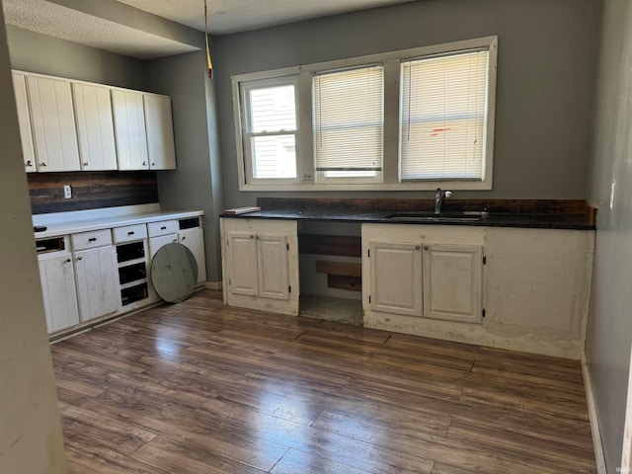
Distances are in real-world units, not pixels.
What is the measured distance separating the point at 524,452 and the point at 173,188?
426 centimetres

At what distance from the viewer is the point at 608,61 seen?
8.13ft

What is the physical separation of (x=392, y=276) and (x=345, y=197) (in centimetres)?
111

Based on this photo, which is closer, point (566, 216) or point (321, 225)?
point (566, 216)

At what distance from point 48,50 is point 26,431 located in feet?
11.9

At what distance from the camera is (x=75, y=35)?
12.7ft

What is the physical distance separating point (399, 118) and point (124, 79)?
3.01 m

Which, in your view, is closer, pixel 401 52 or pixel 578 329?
pixel 578 329

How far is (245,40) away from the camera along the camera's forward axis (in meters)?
4.45

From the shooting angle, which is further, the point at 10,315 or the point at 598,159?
the point at 598,159

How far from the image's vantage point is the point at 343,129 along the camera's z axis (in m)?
4.08

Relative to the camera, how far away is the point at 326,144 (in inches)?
165

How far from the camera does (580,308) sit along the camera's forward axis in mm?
2785

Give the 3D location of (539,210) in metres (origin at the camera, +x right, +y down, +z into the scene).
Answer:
(1.78, -0.21, 3.38)

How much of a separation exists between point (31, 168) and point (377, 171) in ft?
9.78

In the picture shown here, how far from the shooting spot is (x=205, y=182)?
4.71 metres

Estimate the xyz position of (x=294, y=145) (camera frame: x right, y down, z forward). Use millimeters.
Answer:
(-218, -937, 4367)

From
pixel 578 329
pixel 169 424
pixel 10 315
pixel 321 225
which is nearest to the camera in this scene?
pixel 10 315

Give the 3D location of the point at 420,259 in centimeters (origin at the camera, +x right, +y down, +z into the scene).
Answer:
(79, 17, 322)

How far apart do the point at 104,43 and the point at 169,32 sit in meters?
0.68

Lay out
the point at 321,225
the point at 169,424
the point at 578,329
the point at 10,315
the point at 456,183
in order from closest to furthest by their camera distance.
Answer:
the point at 10,315, the point at 169,424, the point at 578,329, the point at 456,183, the point at 321,225

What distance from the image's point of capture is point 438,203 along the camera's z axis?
140 inches

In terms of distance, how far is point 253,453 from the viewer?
199 centimetres
